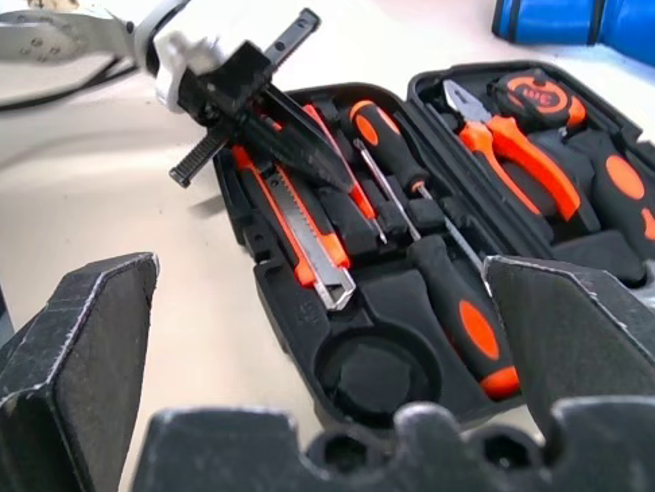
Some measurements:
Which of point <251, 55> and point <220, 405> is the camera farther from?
Probably point <251, 55>.

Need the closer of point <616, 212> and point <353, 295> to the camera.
That's point <353, 295>.

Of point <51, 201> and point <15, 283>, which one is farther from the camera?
Point <51, 201> is further away.

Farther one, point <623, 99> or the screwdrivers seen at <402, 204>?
Point <623, 99>, it's more distant.

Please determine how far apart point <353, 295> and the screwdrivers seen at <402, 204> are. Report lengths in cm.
roughly 7.5cm

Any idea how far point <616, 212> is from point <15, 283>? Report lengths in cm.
About 34.2cm, straight-line.

